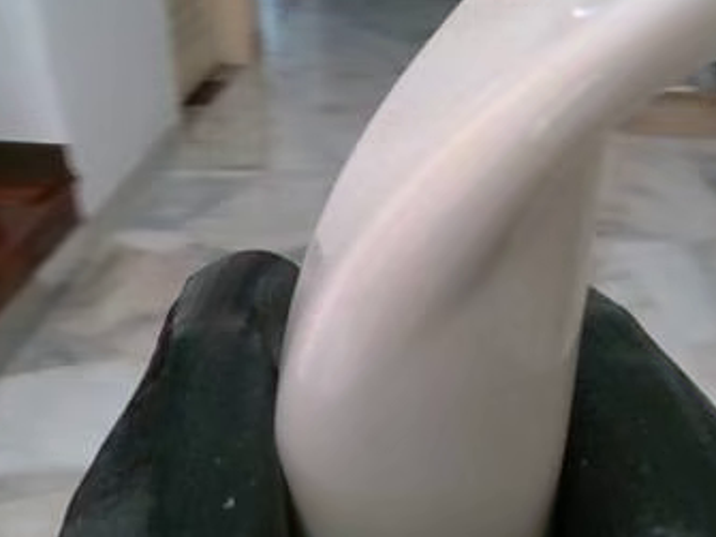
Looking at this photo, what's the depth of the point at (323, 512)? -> Approximately 6.0 cm
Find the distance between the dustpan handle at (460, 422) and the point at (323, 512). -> Approximately 1.2 cm
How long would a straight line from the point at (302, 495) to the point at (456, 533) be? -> Approximately 1.1 cm
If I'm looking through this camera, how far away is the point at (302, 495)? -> Approximately 6.0 cm
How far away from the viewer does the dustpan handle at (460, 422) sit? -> Approximately 5.7 cm
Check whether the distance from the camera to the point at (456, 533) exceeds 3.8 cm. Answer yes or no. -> Yes
